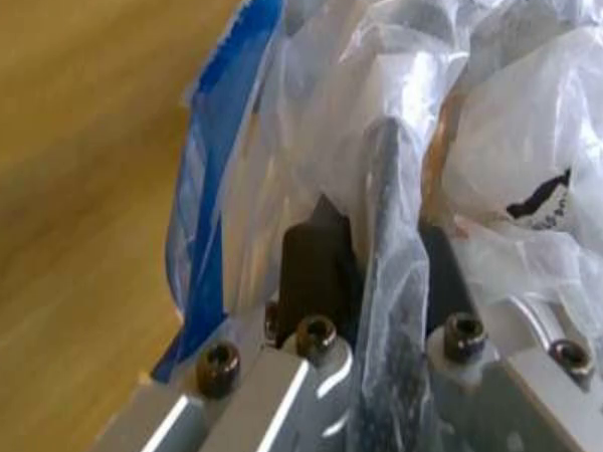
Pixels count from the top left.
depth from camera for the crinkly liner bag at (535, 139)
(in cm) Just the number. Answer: 16.7
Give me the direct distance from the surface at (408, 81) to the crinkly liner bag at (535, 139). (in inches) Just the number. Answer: 2.4
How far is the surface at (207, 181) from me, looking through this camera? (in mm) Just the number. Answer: 178
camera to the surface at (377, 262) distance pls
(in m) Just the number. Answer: 0.114
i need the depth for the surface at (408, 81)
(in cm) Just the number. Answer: 13.7
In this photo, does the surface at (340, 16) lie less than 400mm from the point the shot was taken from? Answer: Yep.
